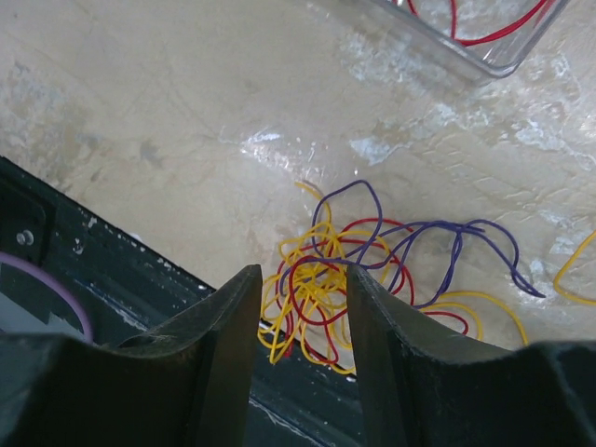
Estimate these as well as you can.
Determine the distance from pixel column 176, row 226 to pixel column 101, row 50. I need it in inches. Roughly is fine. approx. 5 inches
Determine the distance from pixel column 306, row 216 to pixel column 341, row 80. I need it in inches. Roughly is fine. approx. 3 inches
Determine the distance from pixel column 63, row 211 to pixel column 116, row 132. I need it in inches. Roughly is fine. approx. 4 inches
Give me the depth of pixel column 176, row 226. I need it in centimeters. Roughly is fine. approx. 27 centimeters
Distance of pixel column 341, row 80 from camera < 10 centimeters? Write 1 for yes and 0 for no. 0
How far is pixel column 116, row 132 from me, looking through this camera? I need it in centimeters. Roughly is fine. approx. 27 centimeters
